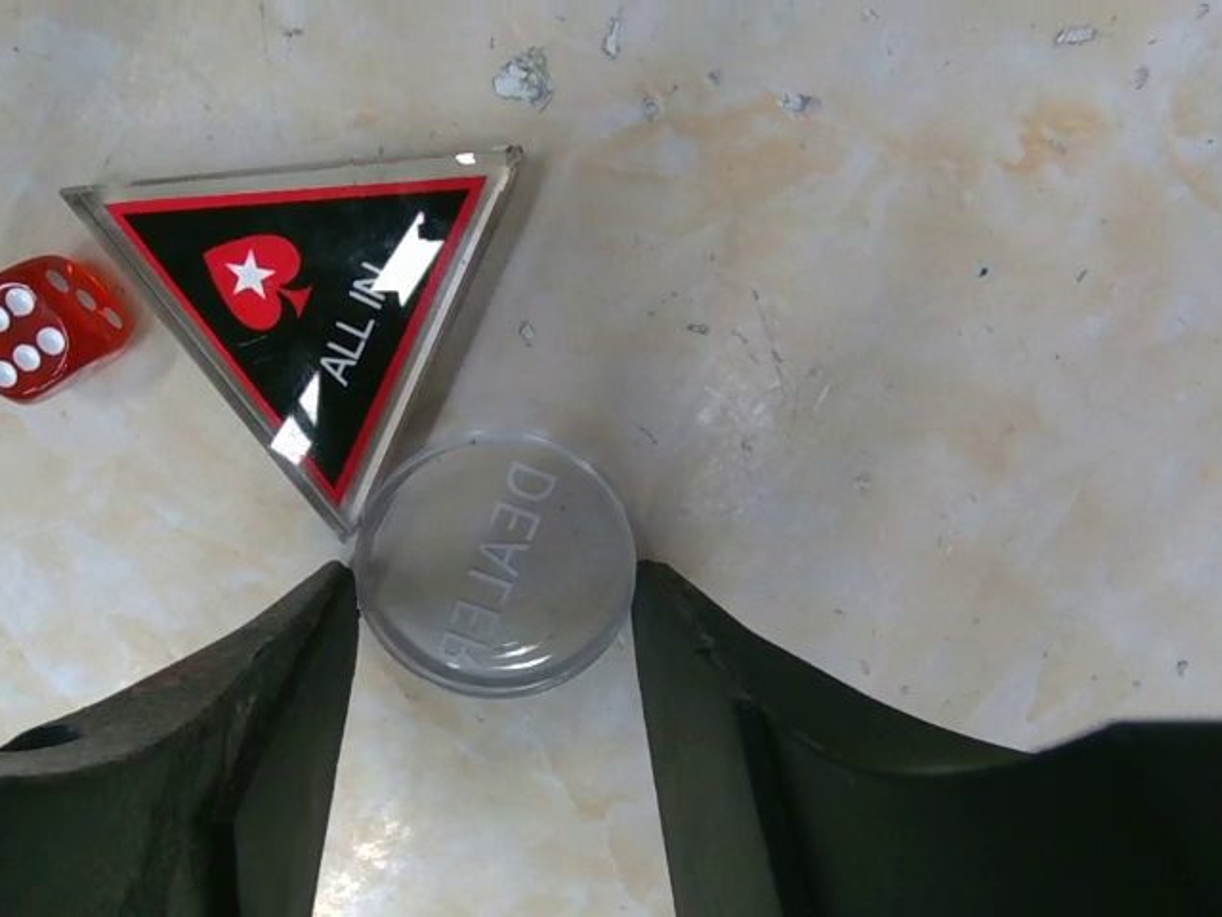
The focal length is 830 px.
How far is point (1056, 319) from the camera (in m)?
0.14
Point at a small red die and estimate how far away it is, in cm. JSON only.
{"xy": [41, 323], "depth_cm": 12.1}
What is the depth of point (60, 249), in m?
0.13
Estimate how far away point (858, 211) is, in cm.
13.4
